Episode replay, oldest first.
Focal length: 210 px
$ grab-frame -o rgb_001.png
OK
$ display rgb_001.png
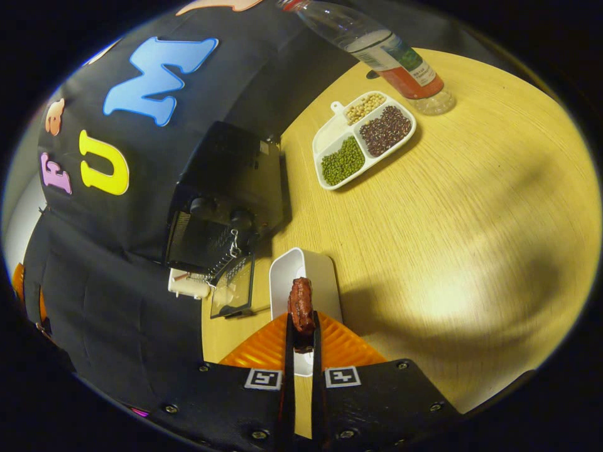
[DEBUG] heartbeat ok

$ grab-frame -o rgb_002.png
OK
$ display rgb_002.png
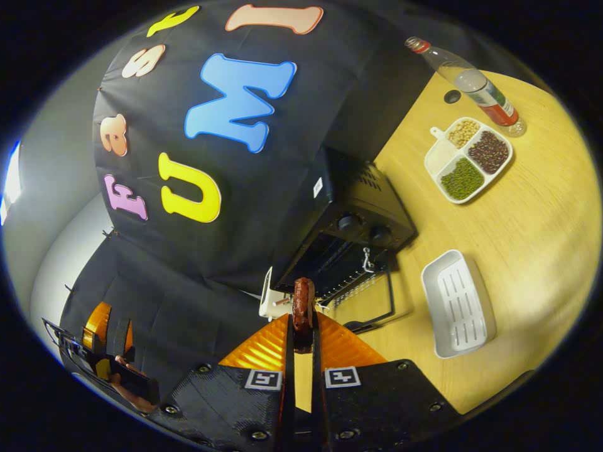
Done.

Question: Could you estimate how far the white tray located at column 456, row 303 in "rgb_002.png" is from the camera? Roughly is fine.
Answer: approx. 185 mm

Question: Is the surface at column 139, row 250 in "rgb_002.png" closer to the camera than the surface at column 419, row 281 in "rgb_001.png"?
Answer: no

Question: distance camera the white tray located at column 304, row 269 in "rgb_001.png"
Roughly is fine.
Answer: approx. 190 mm

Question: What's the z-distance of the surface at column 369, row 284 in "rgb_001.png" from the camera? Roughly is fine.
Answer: approx. 176 mm

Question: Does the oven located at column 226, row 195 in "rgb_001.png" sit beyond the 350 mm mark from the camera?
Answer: no

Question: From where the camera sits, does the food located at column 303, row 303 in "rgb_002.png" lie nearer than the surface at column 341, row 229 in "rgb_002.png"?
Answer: yes

